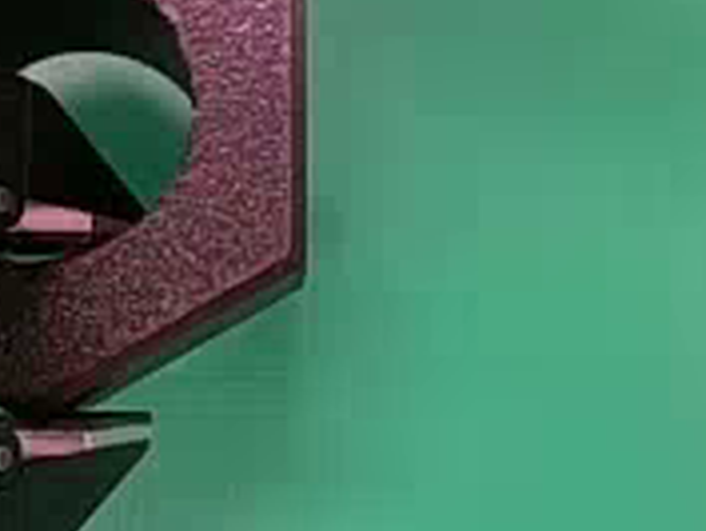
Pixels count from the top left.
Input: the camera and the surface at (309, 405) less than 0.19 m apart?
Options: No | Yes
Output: No
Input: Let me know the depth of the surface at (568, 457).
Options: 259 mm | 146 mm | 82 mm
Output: 259 mm
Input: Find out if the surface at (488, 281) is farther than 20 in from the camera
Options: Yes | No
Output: No
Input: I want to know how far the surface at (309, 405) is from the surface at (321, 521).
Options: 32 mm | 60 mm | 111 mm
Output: 32 mm
